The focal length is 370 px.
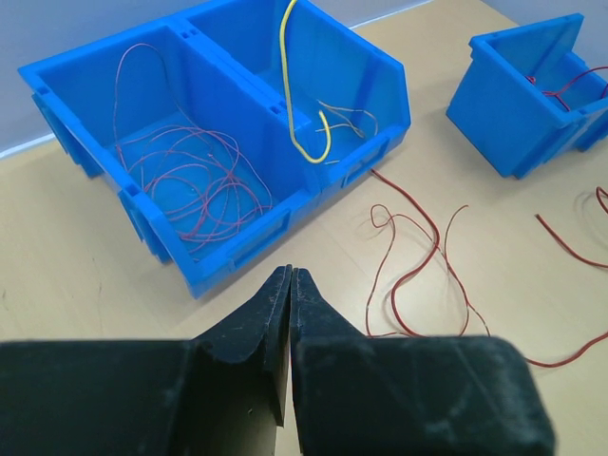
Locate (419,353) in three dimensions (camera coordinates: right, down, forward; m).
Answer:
(0.010, 0.011, 0.033)

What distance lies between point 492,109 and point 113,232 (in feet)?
1.508

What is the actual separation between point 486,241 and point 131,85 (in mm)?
428

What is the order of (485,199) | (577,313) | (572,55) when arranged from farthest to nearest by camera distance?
(572,55) → (485,199) → (577,313)

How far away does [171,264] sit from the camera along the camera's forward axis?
0.363m

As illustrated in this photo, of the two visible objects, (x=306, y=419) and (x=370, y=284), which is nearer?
(x=306, y=419)

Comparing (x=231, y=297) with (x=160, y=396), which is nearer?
(x=160, y=396)

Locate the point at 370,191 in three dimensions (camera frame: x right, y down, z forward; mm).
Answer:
(76, -50, 442)

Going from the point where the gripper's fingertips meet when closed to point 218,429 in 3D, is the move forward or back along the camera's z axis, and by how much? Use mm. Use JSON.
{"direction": "back", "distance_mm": 104}

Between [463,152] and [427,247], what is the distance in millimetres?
168

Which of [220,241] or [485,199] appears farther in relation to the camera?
[485,199]

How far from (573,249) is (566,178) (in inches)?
4.61

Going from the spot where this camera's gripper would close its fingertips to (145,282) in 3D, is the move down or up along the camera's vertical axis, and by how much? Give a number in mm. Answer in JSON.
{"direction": "down", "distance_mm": 30}

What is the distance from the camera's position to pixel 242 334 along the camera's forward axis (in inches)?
3.21

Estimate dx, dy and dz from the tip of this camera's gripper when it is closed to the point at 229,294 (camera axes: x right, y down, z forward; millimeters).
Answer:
(-68, 43, 206)

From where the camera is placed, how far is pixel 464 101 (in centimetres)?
49.3

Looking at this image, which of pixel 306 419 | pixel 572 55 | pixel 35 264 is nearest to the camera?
pixel 306 419

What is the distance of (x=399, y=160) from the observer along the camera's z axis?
1.556 ft

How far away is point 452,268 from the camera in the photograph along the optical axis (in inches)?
15.86

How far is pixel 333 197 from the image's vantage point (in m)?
0.431

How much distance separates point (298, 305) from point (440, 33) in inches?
27.37

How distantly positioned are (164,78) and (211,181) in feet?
0.417

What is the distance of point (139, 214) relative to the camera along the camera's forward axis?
27.8 centimetres

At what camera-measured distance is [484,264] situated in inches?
16.15

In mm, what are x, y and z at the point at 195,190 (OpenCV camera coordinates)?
(-122, -47, 405)

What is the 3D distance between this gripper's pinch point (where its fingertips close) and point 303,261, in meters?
0.235

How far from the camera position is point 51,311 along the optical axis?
326 mm
